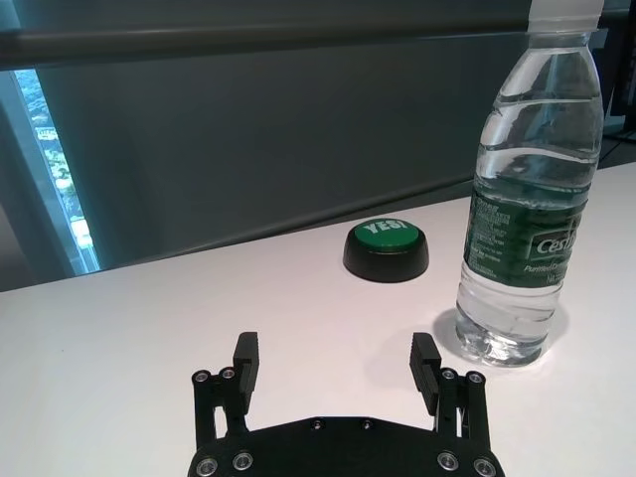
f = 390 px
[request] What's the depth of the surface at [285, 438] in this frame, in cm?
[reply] The depth is 10 cm.
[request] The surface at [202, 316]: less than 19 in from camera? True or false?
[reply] true
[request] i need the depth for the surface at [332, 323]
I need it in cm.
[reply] 31 cm.
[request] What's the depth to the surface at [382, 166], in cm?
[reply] It's about 85 cm away.
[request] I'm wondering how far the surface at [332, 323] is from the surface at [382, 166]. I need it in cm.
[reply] Somewhere around 59 cm.
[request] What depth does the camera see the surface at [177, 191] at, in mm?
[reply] 681 mm.
